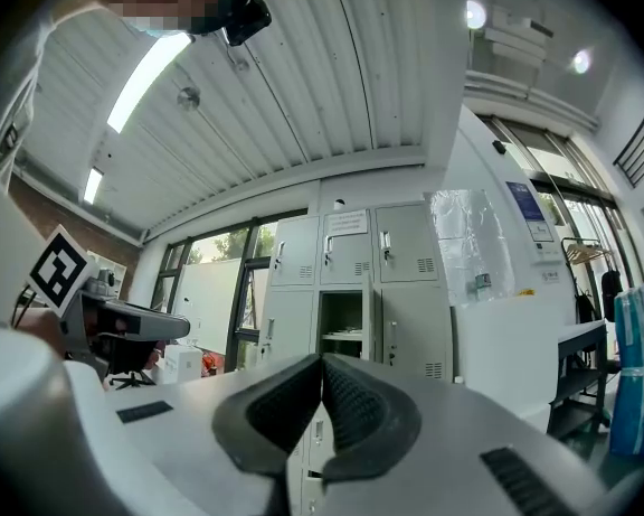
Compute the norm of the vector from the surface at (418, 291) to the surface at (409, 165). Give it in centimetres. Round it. 148 cm
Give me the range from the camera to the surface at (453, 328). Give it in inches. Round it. 22 in
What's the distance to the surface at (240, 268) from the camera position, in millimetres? 1850 mm
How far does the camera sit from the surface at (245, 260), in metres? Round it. 1.90 m
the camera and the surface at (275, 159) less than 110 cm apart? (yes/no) no
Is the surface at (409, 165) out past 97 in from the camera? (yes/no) no
